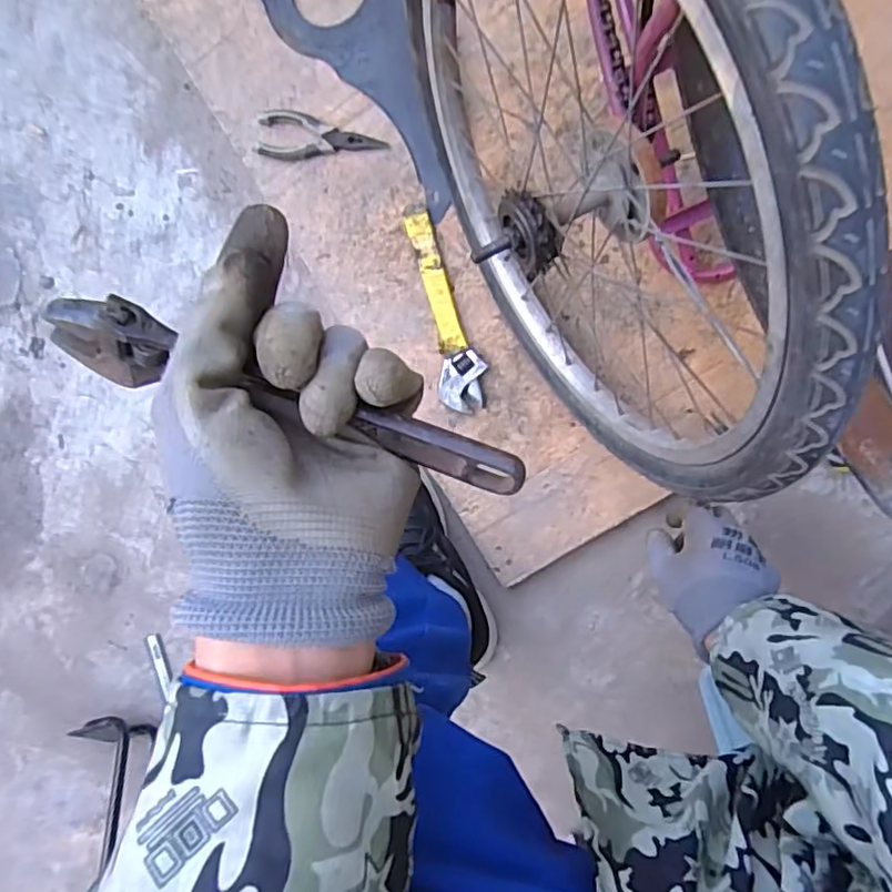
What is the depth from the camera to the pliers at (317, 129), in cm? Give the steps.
Edges: (257, 119), (389, 148)
Physical size across the view ≈ 15.6 cm
Size in pixels = sqrt((389 - 257)^2 + (148 - 119)^2) = 135 px
Focal length ≈ 640 px
Depth = focal length * physical size / size in pixels = 640 * 15.6 / 135 = 74.0 cm
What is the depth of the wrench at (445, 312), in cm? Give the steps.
Edges: (424, 207), (467, 415)
Physical size across the view ≈ 24.0 cm
Size in pixels = sqrt((467 - 424)^2 + (415 - 207)^2) = 212 px
Depth = focal length * physical size / size in pixels = 640 * 24.0 / 212 = 72.5 cm
